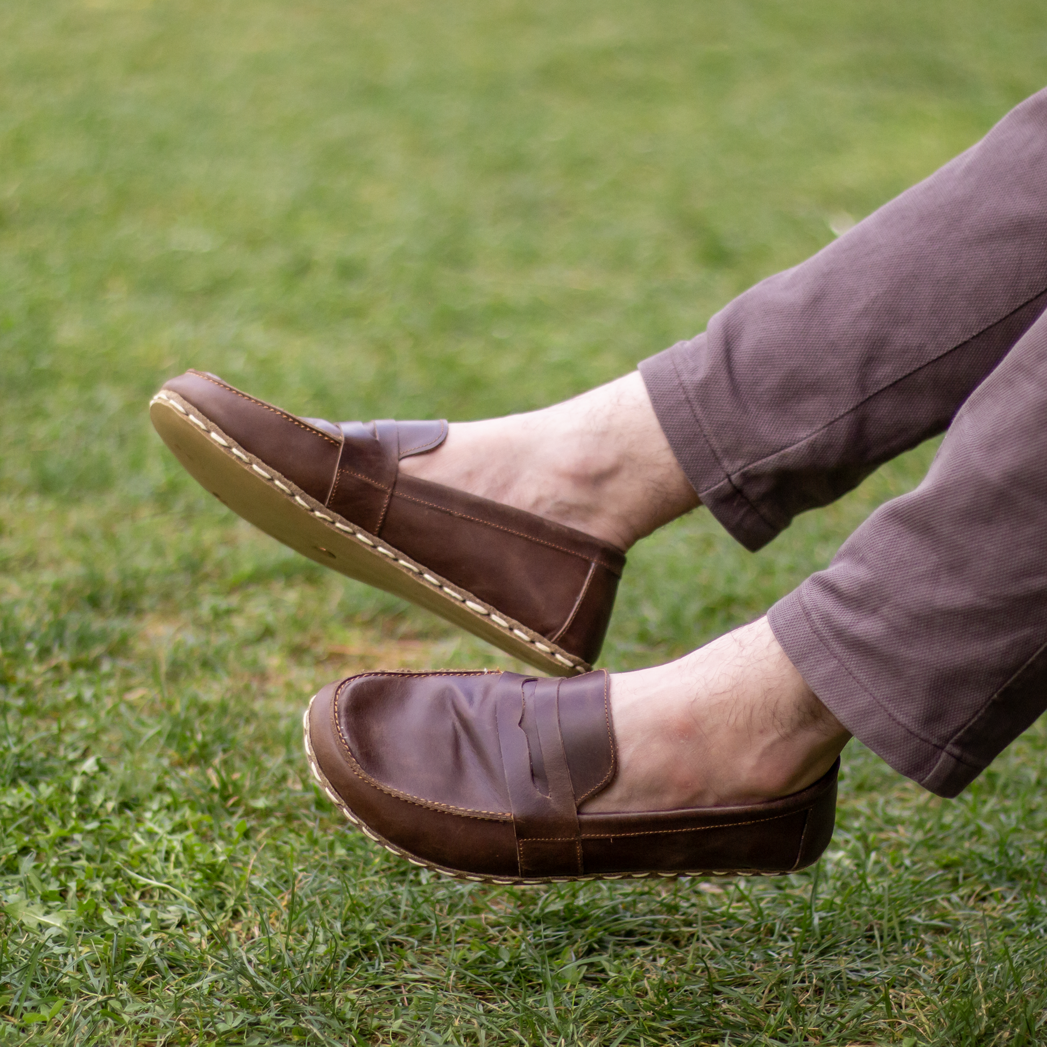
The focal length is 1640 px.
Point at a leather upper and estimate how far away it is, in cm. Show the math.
Pixel: (531, 780)
Endpoints: (313, 730), (820, 851)
Size in the image = √((820 − 313)² + (851 − 730)²) = 521 px
Physical size ≈ 26.7 cm
Depth = focal length × physical size ÷ size in the image = 1640 × 26.7 ÷ 521 = 84.0 cm
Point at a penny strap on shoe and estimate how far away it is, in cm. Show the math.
Pixel: (551, 766)
Endpoints: (546, 875), (553, 680)
Size in the image = √((553 − 546)² + (875 − 680)²) = 195 px
Physical size ≈ 9.9 cm
Depth = focal length × physical size ÷ size in the image = 1640 × 9.9 ÷ 195 = 83.3 cm
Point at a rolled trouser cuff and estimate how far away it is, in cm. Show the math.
Pixel: (698, 443)
Endpoints: (659, 353), (751, 552)
Size in the image = √((751 − 659)² + (552 − 353)²) = 219 px
Physical size ≈ 12.1 cm
Depth = focal length × physical size ÷ size in the image = 1640 × 12.1 ÷ 219 = 90.6 cm
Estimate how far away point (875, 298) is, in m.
0.865
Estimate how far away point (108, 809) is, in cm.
92.3
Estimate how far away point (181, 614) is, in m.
1.155
